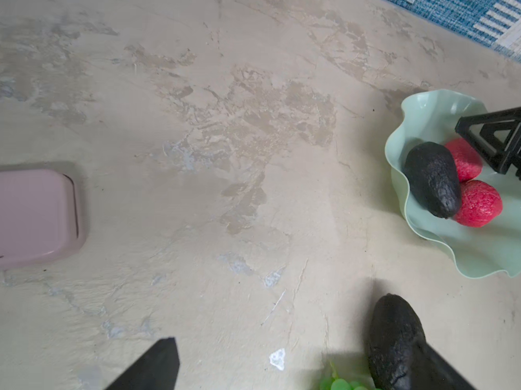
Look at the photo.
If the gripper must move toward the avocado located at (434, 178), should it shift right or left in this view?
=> right
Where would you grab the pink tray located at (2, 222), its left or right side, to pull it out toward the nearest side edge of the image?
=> left
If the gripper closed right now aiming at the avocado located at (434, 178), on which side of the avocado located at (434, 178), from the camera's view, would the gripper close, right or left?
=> left
